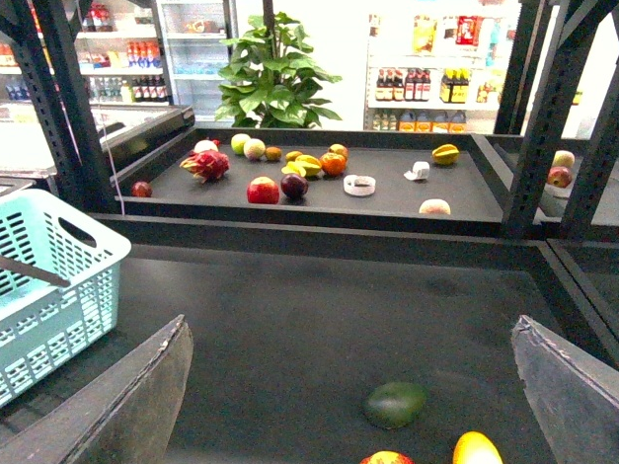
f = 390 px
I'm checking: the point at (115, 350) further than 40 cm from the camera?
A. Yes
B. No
A
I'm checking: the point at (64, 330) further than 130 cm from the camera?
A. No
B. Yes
A
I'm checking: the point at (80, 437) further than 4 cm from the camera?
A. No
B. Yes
B
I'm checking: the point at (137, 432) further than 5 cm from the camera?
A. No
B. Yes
B
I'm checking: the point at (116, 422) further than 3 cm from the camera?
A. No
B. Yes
B
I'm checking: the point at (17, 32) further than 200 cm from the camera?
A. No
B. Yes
A
